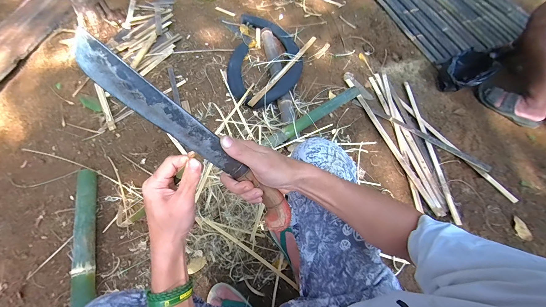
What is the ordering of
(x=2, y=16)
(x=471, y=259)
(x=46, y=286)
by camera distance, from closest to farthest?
(x=471, y=259) < (x=46, y=286) < (x=2, y=16)

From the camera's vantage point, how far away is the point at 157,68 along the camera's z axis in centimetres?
107.7

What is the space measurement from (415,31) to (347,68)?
58.0cm

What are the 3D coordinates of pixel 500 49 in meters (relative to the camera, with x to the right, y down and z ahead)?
(1.295, -0.590, 1.397)

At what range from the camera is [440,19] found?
1.545 meters

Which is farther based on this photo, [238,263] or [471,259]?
[238,263]

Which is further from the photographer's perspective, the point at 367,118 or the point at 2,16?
the point at 2,16

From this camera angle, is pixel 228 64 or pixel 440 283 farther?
pixel 228 64

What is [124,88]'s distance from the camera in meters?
0.265

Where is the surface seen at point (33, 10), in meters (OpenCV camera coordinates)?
(-1.257, -0.751, 1.291)

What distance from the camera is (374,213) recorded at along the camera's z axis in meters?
0.373

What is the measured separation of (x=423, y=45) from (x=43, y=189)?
1.914 metres

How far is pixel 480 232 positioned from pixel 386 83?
73.4 cm

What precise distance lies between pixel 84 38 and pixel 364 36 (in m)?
1.521

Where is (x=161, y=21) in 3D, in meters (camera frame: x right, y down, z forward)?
(-0.526, -0.624, 1.163)

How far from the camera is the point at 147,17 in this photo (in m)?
1.157

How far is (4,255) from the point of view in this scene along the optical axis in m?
0.772

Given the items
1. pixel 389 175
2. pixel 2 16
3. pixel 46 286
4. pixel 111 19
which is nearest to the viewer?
pixel 46 286

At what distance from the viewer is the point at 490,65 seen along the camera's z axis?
109.7 centimetres

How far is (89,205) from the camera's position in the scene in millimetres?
810

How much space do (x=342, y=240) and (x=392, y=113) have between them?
84.5cm

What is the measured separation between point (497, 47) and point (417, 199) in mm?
1241

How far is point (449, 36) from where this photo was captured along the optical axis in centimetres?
146.6
